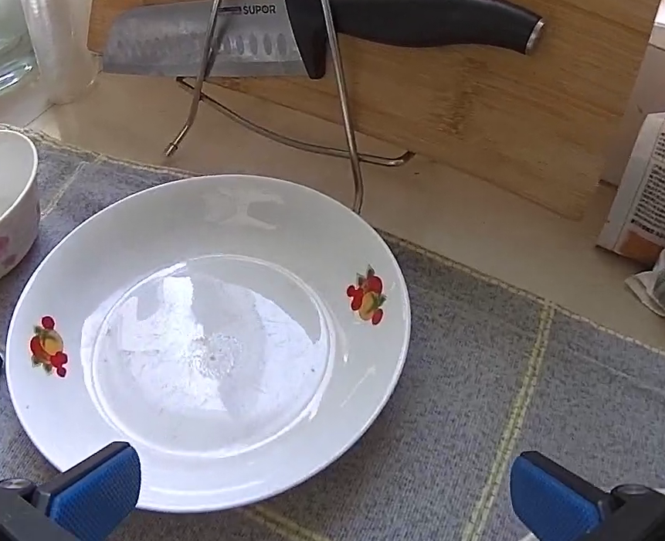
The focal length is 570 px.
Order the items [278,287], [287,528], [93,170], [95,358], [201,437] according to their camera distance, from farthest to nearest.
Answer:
[93,170]
[278,287]
[95,358]
[201,437]
[287,528]

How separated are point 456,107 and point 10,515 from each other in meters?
0.251

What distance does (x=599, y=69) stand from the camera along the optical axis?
0.739 feet

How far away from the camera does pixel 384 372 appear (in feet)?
0.729

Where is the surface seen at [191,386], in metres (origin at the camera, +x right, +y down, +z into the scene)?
(-0.062, 0.050, 0.244)

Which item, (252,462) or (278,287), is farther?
(278,287)

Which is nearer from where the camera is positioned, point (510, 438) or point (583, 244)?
point (510, 438)

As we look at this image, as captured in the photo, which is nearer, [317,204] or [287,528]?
[287,528]

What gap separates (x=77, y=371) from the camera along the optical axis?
9.62 inches

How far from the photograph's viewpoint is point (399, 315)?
0.239 m

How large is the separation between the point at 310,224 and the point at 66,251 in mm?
124

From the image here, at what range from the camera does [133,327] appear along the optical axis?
0.873ft

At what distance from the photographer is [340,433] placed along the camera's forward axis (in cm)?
20.4

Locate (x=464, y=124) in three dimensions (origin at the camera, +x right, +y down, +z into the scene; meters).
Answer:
(0.063, -0.071, 0.267)

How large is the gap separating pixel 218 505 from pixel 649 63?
32.3cm

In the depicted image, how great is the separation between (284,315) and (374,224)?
8.3 centimetres

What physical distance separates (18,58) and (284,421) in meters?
0.439

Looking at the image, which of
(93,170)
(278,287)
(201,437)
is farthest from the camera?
(93,170)

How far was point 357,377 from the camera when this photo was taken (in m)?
0.230

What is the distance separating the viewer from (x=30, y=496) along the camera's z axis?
0.089 metres

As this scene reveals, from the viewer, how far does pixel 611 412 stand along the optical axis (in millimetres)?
240

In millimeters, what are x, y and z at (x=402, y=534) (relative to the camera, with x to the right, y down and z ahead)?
(27, 101, 203)

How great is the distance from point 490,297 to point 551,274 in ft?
0.140
